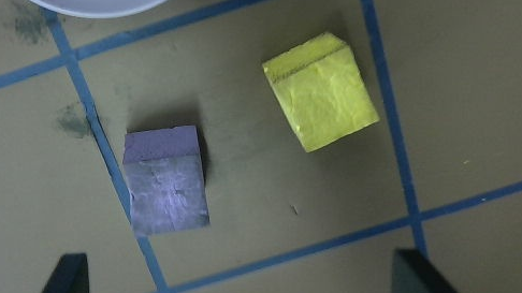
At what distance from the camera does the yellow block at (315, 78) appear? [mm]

351

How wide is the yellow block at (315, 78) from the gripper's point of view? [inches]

2.3

